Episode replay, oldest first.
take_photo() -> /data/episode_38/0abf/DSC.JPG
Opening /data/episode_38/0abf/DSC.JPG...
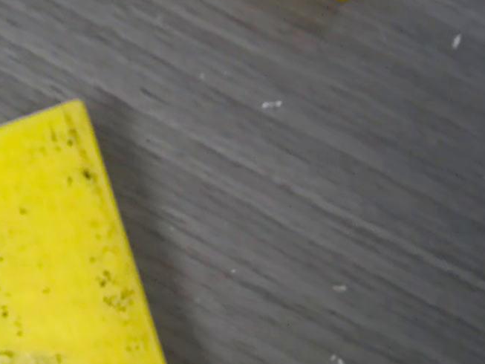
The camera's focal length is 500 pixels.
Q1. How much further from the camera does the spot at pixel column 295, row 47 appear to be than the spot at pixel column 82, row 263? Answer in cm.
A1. About 3.2 cm.

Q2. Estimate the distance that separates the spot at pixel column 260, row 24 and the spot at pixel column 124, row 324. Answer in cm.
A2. About 6.8 cm.

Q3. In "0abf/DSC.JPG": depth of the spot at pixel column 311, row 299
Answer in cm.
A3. About 10.3 cm.

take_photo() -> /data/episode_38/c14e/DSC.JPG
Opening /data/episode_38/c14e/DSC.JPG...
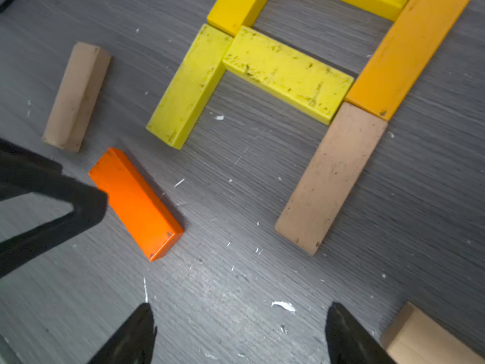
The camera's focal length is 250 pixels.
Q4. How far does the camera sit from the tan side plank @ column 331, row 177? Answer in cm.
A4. About 15.6 cm.

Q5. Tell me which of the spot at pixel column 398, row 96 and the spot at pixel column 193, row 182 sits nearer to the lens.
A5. The spot at pixel column 398, row 96.

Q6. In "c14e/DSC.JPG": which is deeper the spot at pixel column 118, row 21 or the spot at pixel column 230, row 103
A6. The spot at pixel column 118, row 21.

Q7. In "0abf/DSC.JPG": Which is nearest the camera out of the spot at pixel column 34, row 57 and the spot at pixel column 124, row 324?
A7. The spot at pixel column 124, row 324.

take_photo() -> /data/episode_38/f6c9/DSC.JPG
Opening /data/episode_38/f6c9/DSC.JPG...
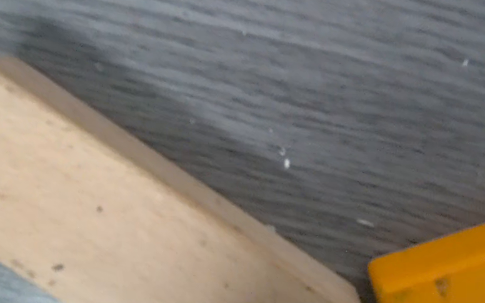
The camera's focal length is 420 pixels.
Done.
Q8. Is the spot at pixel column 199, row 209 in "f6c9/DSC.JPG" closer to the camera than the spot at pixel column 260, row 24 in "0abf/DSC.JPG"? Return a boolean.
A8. True

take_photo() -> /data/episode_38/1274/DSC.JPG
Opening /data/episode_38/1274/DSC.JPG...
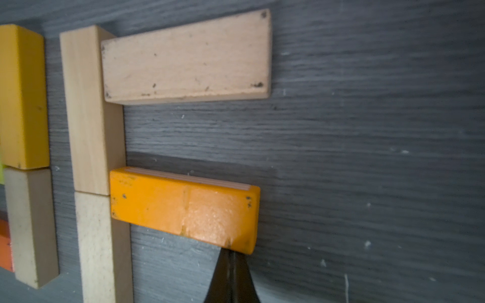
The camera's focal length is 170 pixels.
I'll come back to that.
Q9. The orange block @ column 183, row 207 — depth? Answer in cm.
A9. About 8.7 cm.

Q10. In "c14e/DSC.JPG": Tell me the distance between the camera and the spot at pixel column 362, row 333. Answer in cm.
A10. About 7.6 cm.

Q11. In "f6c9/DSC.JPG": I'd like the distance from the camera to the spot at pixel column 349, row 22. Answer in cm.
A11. About 8.6 cm.

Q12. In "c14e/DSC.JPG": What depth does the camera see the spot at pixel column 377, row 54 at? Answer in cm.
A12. About 15.3 cm.

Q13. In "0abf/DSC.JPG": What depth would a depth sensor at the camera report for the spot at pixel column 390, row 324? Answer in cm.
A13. About 10.4 cm.

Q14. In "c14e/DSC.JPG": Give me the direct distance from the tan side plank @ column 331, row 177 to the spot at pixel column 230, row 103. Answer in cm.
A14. About 9.3 cm.

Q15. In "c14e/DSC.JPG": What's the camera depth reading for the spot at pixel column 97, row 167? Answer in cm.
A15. About 20.7 cm.

